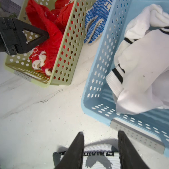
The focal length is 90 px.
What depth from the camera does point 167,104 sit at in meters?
0.137

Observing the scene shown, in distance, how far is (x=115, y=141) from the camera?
0.730 feet

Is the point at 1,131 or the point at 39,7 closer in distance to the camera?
the point at 39,7

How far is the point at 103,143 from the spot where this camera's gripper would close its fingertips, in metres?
0.172

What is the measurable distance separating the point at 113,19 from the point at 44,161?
413 mm

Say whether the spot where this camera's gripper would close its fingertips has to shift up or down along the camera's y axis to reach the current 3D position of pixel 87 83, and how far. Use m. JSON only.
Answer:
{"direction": "up", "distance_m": 0.051}

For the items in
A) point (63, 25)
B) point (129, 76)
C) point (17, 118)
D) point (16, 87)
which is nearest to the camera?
point (129, 76)

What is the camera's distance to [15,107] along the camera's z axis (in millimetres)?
426

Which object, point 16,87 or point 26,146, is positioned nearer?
point 26,146

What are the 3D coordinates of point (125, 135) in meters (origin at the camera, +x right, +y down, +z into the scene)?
(0.037, 0.043, 0.082)

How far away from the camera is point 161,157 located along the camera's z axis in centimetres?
17.5

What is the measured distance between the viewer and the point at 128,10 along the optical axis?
0.232 metres

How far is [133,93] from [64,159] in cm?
13.9

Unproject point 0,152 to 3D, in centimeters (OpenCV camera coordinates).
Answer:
(-32.3, 24.7, 43.7)

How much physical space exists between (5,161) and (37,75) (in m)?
0.345

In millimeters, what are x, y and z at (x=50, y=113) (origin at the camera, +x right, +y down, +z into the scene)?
(-104, 85, 330)

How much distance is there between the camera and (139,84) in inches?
5.80

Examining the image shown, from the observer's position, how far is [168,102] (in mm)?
137

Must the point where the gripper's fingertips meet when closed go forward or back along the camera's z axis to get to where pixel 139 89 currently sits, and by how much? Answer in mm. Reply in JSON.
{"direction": "forward", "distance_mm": 52}

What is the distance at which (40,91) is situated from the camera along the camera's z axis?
368 mm

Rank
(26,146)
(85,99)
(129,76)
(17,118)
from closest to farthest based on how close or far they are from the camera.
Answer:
(129,76) → (85,99) → (26,146) → (17,118)

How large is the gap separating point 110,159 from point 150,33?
253mm

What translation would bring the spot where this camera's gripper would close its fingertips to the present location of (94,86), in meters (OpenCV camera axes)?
(0.005, -0.045, 0.106)

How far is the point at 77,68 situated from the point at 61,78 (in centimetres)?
6.3

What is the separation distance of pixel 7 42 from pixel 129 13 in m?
0.287

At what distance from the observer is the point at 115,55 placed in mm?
217
